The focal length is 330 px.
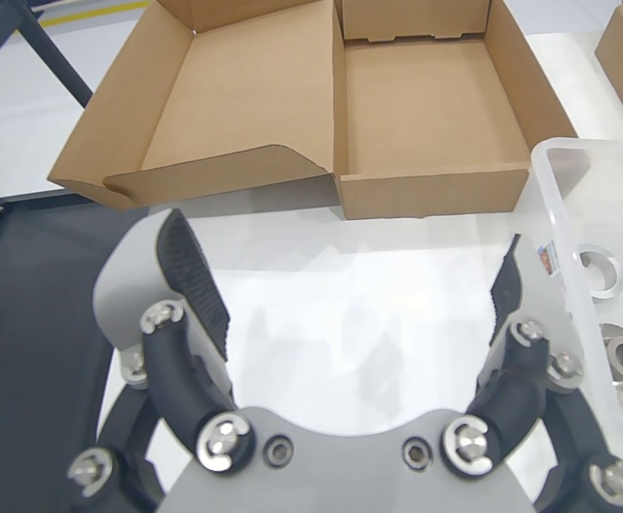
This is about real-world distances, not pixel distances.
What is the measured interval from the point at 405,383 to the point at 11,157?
1370 mm

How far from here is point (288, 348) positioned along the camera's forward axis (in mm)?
279

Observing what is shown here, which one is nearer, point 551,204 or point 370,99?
point 551,204

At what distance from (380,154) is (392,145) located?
19mm

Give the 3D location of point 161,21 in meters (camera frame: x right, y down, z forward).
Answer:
(-0.195, -0.301, 0.400)

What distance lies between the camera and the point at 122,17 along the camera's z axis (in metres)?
1.444

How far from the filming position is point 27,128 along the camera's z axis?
109.9 cm

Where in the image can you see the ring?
[603, 265]

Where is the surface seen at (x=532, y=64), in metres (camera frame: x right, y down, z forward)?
(0.234, -0.202, 0.312)

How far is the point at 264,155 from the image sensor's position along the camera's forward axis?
0.784ft

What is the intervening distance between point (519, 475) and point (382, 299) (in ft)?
0.501

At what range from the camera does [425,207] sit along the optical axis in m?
0.296

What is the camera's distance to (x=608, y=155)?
22.2 centimetres

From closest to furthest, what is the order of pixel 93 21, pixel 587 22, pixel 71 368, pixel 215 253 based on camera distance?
pixel 215 253 → pixel 71 368 → pixel 587 22 → pixel 93 21

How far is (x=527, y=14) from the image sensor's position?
1.047m

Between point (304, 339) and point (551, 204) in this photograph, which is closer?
point (551, 204)

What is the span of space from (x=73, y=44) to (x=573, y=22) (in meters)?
2.042

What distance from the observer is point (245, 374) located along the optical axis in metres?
0.275
